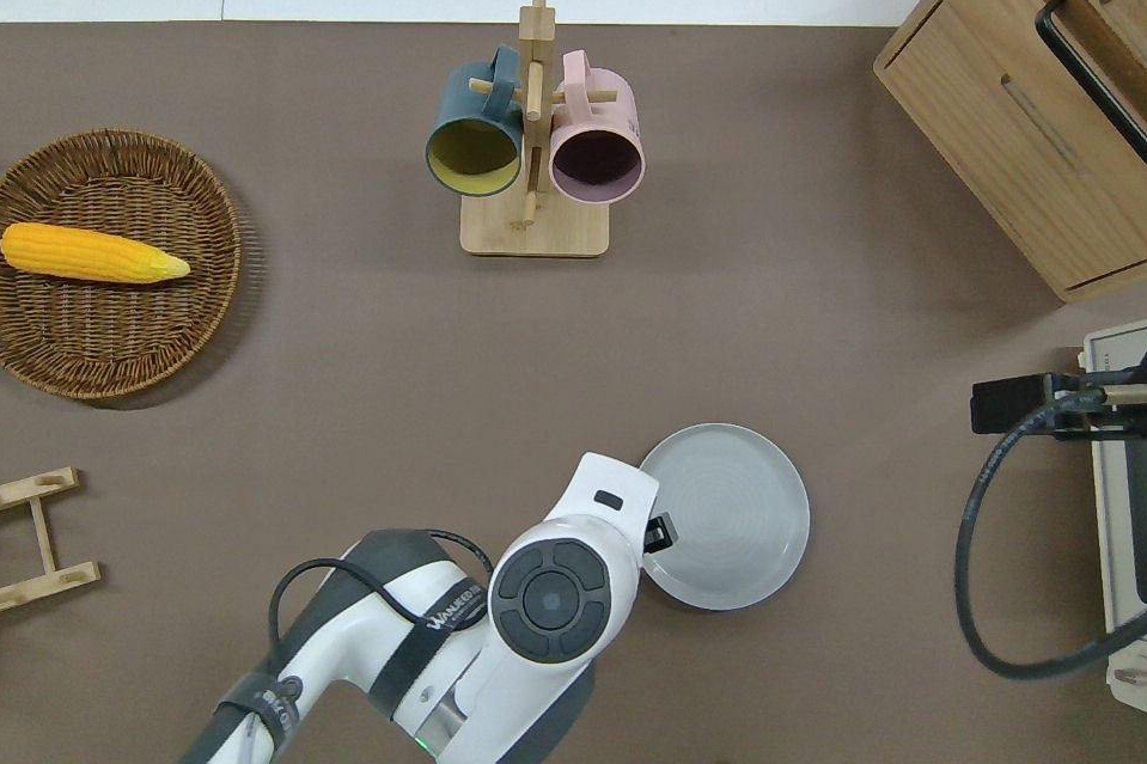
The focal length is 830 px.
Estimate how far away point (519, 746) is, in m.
0.488
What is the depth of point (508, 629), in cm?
46.2
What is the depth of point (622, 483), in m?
0.624
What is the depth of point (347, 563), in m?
0.520
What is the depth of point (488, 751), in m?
0.485
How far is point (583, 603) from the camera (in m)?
0.466
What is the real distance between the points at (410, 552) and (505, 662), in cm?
10.2
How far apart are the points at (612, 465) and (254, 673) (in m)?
0.283
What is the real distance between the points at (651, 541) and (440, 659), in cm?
25.4
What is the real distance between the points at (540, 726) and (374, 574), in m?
0.134
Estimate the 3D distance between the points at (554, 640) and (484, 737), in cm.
8.0
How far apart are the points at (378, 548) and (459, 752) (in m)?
0.130
